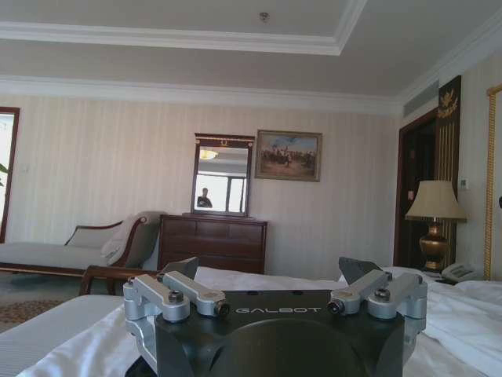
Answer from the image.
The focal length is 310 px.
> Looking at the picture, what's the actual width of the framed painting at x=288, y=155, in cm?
~78.5cm.
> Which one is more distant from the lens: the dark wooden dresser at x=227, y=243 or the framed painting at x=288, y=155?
The framed painting.
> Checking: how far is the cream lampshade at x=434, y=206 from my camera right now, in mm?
~2369mm.
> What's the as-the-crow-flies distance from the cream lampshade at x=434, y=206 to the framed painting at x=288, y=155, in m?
~1.841m.
